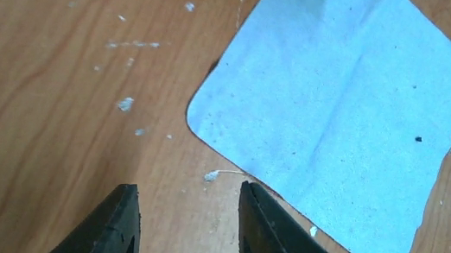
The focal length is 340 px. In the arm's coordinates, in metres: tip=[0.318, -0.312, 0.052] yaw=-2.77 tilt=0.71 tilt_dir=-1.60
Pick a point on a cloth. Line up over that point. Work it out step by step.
Cloth: pixel (331, 98)
Spot straight below the gripper: (156, 190)
Gap right in the picture ~ 0.087 m
Gap up in the picture ~ 0.041 m
Picture right, in the arm's axes = (cos(yaw), sin(yaw)) = (cos(-2.77), sin(-2.77)) = (-0.932, -0.363)
Picture up, in the arm's axes = (-sin(yaw), cos(yaw)) = (0.363, -0.932)
Move = gap right * picture right + gap up * picture up = 0.087 * (-0.932, -0.363) + 0.041 * (0.363, -0.932) = (-0.066, -0.070) m
New position = tip + move = (0.318, -0.312) + (-0.066, -0.070) = (0.252, -0.382) m
Distance to move = sqrt((-0.066)**2 + (-0.070)**2) = 0.096 m
Lined up already (within 0.02 m)? 0.096 >= 0.02, so no
